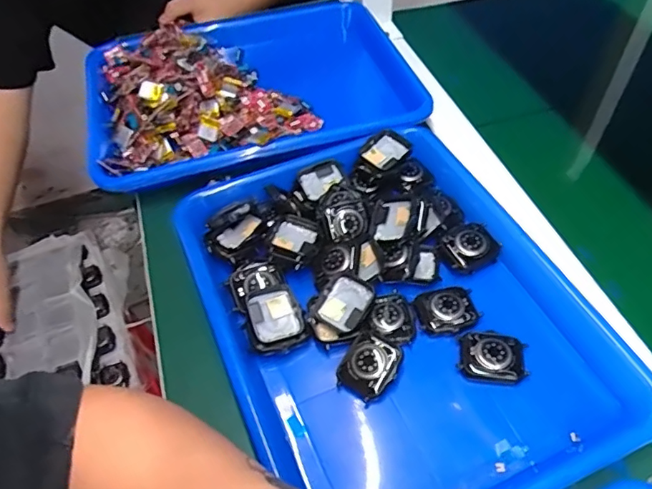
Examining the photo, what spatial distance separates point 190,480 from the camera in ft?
0.848

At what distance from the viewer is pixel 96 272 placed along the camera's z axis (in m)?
0.830

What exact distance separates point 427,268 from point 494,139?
0.623m

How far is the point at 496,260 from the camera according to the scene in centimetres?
40.4

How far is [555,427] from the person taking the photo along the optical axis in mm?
324

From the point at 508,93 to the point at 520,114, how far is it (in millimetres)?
58

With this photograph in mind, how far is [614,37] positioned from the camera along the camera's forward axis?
797 millimetres

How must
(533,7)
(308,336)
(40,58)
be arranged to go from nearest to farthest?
(308,336) < (533,7) < (40,58)

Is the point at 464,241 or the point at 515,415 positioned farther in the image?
the point at 464,241

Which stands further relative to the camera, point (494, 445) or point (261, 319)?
point (261, 319)

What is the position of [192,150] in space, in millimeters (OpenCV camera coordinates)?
(-127, -89, 506)

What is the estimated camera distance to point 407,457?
0.321 metres

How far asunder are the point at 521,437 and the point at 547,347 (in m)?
0.074

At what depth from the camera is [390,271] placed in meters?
0.398

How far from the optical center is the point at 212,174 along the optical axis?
482 millimetres

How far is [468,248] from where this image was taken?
40.4 cm

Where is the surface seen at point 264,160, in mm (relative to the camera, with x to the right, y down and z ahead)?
(-55, -76, 480)

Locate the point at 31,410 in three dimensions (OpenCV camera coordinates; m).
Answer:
(-0.163, 0.093, 0.285)

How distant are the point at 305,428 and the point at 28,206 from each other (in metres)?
1.337

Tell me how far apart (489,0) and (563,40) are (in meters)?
0.165

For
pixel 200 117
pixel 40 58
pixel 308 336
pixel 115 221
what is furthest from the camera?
pixel 115 221

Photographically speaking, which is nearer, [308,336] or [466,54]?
[308,336]

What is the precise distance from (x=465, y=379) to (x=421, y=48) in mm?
552
